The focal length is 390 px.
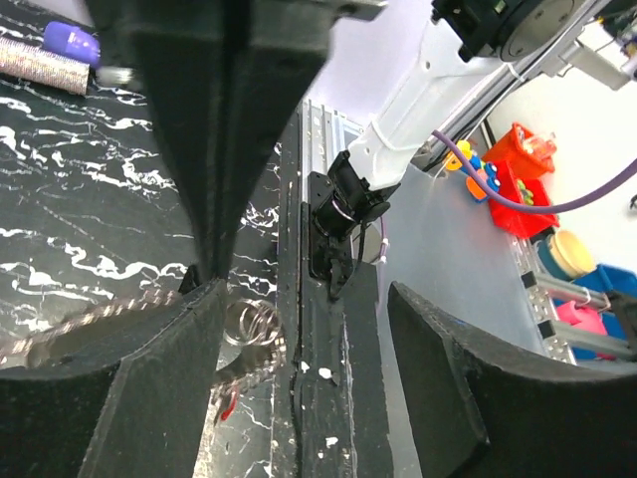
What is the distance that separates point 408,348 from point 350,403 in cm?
39.1

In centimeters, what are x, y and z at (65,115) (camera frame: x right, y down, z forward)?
(-31.4, -16.2, 49.1)

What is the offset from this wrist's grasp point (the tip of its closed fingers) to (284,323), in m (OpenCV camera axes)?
(-0.032, 0.085, 0.347)

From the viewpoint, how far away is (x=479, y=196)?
2.828ft

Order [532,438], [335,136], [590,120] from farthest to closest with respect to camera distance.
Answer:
[590,120] > [335,136] > [532,438]

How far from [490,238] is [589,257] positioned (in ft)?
4.796

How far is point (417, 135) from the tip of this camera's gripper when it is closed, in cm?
32.6

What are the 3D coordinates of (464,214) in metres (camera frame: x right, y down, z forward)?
(0.325, -0.059, 0.827)

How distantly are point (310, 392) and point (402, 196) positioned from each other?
1.418 feet

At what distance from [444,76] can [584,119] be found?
269.0 centimetres

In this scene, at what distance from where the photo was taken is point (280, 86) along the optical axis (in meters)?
0.109

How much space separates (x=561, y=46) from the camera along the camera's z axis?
0.643m

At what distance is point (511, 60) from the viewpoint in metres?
0.323

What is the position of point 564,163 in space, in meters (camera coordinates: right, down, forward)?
(1.616, -0.499, 2.456)

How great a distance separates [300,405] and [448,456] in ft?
1.286

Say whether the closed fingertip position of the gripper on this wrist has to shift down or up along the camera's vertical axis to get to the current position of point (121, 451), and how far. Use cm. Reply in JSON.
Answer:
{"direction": "down", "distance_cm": 1.9}

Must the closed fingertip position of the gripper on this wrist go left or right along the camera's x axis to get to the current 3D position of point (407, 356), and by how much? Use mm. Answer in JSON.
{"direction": "right", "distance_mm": 31}

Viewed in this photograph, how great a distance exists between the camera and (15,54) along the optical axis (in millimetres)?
463

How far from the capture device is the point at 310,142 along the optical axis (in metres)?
0.703

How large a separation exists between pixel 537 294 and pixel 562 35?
0.474 m

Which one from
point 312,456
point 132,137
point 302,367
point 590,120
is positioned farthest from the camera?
point 590,120

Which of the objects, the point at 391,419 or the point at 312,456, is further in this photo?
the point at 391,419

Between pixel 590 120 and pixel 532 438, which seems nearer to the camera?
pixel 532 438

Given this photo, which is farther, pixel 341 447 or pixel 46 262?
pixel 341 447

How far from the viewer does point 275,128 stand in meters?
0.127

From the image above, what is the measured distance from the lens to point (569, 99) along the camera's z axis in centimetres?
254.8

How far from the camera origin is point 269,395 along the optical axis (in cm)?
43.2
